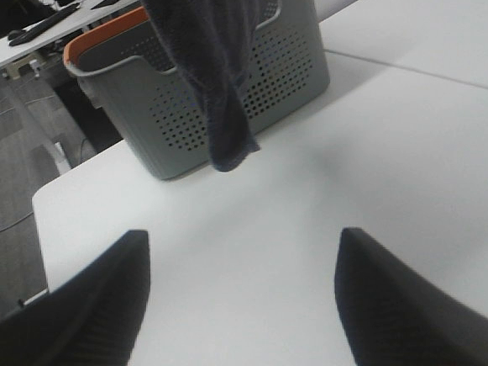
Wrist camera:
Compute the distance from the fingertips to the grey perforated basket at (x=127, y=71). Report lengths in m.
Answer:
0.418 m.
